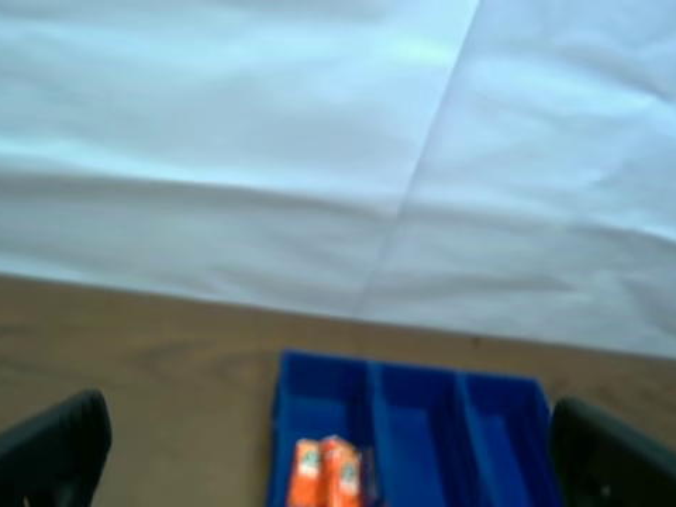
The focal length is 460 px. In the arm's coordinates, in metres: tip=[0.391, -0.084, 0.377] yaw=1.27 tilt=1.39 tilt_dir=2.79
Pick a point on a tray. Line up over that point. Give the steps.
Tray: pixel (414, 373)
Spot straight below the gripper: below the picture
Offset right in the picture ≈ 0.166 m
Offset up in the picture ≈ 0.269 m
Picture right, in the arm's axes = (cos(yaw), sin(yaw)) = (cos(1.27), sin(1.27)) = (0.296, 0.955)
Picture up, in the arm's axes = (-sin(yaw), cos(yaw)) = (-0.955, 0.296)
Move = offset right × picture right + offset up × picture up = 0.166 × (0.296, 0.955) + 0.269 × (-0.955, 0.296) = (-0.208, 0.238) m
Target = tip + move = (0.391, -0.084) + (-0.208, 0.238) = (0.183, 0.154) m
Length of the move = √((-0.208)² + 0.238²) = 0.316 m
Lined up already (within 0.02 m)? 0.316 ≥ 0.02, so no
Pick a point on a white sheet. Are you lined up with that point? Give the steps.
White sheet: pixel (300, 141)
Spot straight below the gripper: below the picture
Offset right in the picture ≈ -0.015 m
Offset up in the picture ≈ 0.367 m
Picture right, in the arm's axes = (cos(yaw), sin(yaw)) = (cos(1.27), sin(1.27)) = (0.296, 0.955)
Picture up, in the arm's axes = (-sin(yaw), cos(yaw)) = (-0.955, 0.296)
Move = offset right × picture right + offset up × picture up = -0.015 × (0.296, 0.955) + 0.367 × (-0.955, 0.296) = (-0.355, 0.094) m
Target = tip + move = (0.391, -0.084) + (-0.355, 0.094) = (0.036, 0.010) m
Length of the move = √((-0.355)² + 0.094²) = 0.367 m
Lined up (within 0.02 m)? 0.367 ≥ 0.02, so no
